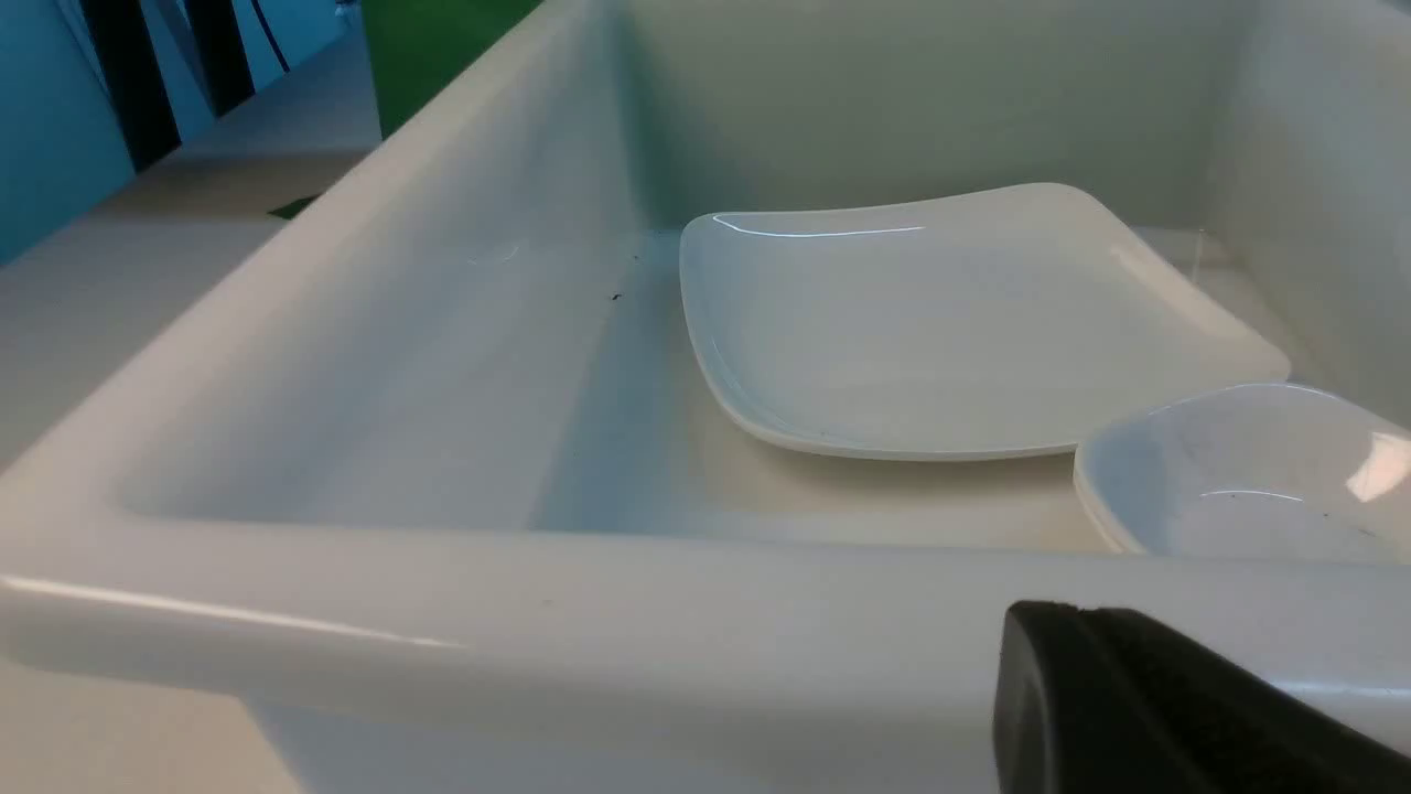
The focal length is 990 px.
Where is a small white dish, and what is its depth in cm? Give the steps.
Position in the image: (948, 329)
Edges: (696, 351), (1215, 302)
Span in pixels = √((1215 − 696)² + (351 − 302)²) = 521 px
Physical span ≈ 23.4 cm
Depth = focal length × physical span / span in pixels = 990 × 23.4 / 521 = 44.5 cm
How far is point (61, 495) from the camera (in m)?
0.18
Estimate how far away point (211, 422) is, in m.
0.20
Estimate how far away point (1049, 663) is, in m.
0.10
